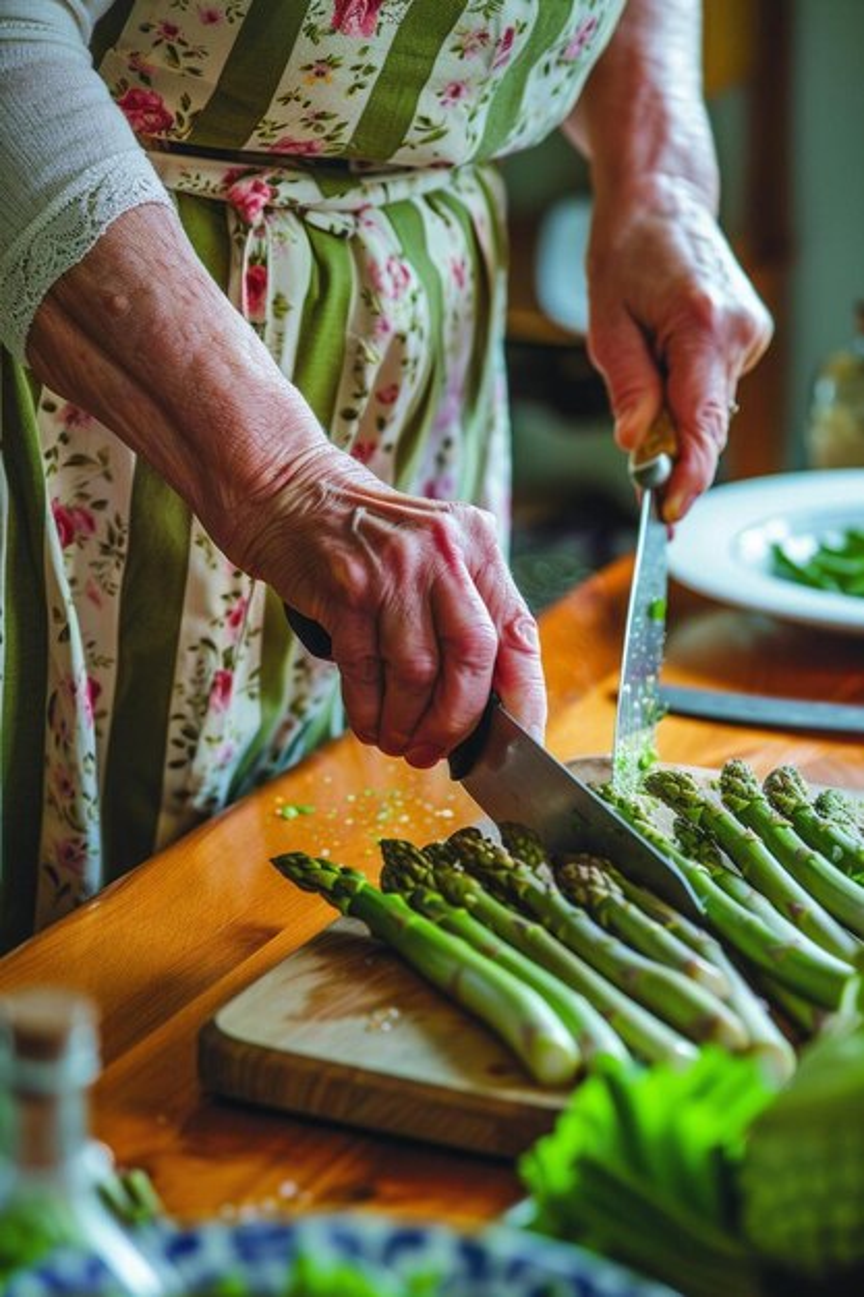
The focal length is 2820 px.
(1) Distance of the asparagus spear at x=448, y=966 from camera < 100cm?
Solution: no
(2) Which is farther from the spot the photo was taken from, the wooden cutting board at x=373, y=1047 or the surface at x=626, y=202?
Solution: The surface at x=626, y=202 is the more distant one.
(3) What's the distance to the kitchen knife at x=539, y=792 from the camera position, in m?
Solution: Close to 1.512m.
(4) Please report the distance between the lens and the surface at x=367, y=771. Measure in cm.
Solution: Somewhere near 182.3cm.
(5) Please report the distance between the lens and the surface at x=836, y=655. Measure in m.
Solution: I'd say 2.104m.
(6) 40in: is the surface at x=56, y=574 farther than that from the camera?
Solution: yes
